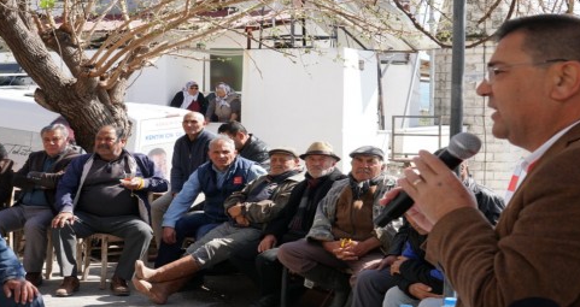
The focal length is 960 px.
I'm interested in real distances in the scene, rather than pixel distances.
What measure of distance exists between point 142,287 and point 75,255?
0.99m

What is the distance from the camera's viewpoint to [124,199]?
9.14 metres

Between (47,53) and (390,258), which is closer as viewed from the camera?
(390,258)

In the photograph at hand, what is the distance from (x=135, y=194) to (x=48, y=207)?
3.25 ft

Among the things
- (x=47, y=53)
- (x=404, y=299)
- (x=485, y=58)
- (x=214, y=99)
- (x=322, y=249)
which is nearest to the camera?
(x=404, y=299)

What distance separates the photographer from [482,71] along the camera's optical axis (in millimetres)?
15178

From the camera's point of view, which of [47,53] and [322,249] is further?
[47,53]

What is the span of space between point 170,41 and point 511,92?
33.2ft

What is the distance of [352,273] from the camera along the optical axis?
7.39 metres

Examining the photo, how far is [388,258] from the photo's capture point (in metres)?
6.82

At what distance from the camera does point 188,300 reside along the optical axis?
8.79 metres

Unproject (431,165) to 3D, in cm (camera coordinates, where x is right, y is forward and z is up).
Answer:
(31, 211, -3)

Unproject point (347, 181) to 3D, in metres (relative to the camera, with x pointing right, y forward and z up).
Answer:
(0.46, 7.61, -0.22)

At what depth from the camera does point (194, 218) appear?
30.3 ft

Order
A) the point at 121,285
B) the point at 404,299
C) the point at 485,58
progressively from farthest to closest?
the point at 485,58
the point at 121,285
the point at 404,299

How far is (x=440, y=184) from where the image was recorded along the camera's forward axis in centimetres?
207

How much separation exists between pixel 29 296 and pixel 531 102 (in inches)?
160

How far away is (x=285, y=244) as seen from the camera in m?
7.82

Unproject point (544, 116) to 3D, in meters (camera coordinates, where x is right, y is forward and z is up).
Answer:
(0.54, 2.04, 0.08)

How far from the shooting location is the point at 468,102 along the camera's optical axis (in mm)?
15488

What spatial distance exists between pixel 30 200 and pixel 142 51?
2.84m

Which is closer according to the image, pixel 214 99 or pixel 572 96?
pixel 572 96

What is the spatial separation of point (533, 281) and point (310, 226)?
6268 mm
